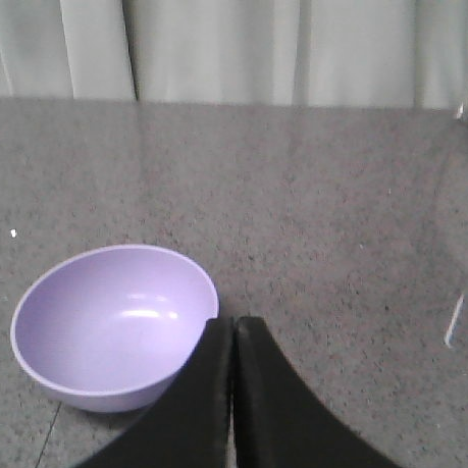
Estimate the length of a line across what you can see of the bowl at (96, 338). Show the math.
Real span: about 13.1 cm
Opposite edges: (54, 397), (161, 248)
Span in pixels = sqrt((161 - 54)^2 + (397 - 248)^2) = 183 px
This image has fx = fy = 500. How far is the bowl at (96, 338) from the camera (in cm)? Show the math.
Depth = focal length * real span / span in pixels = 500 * 13.1 / 183 = 35.8 cm
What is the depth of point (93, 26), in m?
0.70
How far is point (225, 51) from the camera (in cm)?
72.5
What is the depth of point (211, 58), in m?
0.73
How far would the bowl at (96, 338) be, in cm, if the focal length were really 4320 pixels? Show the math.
Depth = focal length * real span / span in pixels = 4320 * 13.1 / 183 = 309.2 cm
